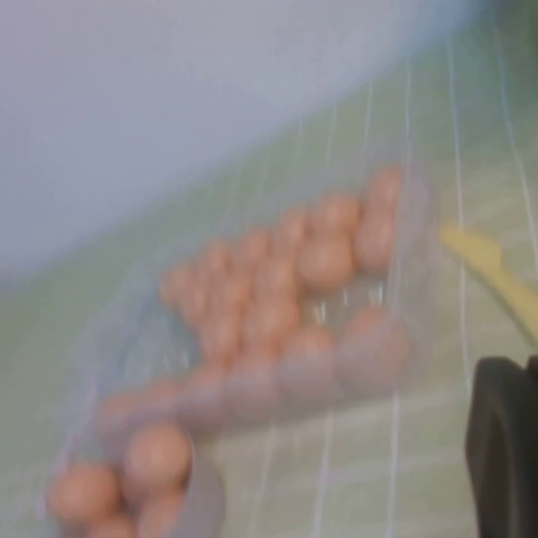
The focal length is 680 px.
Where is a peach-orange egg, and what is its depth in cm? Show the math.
Position in the image: (376, 232)
Edges: (371, 273), (376, 214)
Size in the image = √((376 − 371)² + (273 − 214)²) = 59 px
Physical size ≈ 4.2 cm
Depth = focal length × physical size / size in the image = 680 × 4.2 / 59 = 48.4 cm
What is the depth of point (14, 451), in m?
0.712
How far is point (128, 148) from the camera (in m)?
0.859
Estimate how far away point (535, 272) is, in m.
0.399
